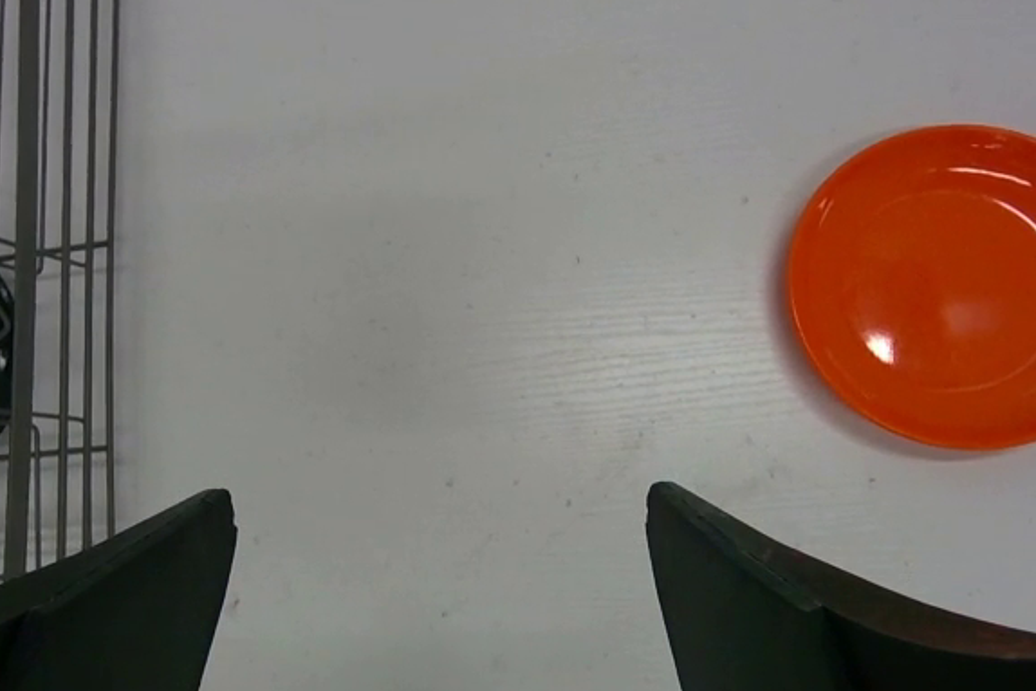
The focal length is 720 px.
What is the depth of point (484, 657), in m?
0.339
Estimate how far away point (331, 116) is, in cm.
38.9
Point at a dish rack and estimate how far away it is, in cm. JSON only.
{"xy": [0, 60], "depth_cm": 42.4}
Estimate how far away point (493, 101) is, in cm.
37.6
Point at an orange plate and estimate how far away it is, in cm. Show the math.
Position in the image: (915, 242)
Endpoints: (913, 132), (913, 437)
Span in the image = 437 - 132 = 305 px
Real span ≈ 14.2 cm
Distance = focal length × real span / span in the image = 720 × 14.2 / 305 = 33.5 cm
